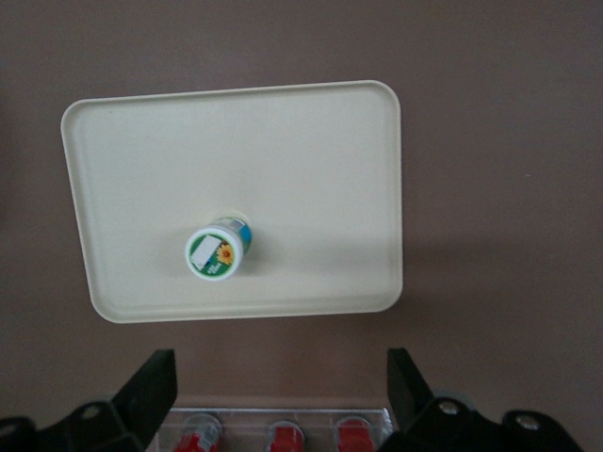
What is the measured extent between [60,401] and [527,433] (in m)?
0.585

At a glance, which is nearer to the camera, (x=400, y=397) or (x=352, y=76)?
(x=400, y=397)

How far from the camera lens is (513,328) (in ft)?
1.496

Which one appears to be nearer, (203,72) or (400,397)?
(400,397)

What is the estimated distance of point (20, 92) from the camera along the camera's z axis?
0.411m

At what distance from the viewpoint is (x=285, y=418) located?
0.481 meters

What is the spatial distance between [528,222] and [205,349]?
1.408ft

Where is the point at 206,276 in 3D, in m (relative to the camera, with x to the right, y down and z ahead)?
(-0.098, 0.049, 0.359)

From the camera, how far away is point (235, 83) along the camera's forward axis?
0.406m

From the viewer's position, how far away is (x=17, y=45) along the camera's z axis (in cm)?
40.2

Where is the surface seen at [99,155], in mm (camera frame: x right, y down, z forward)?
(-242, -83, 422)

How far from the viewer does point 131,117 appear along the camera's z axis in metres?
0.413

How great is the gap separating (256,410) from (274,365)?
0.224ft

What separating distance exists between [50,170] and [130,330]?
21.8cm

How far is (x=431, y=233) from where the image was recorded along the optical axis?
0.435 metres

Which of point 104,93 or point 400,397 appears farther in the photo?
point 104,93

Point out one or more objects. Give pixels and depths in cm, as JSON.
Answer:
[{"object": "green gum", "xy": [220, 250], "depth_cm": 35.4}, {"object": "tray", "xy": [311, 159], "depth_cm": 41.9}]

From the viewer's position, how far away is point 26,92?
0.411 metres
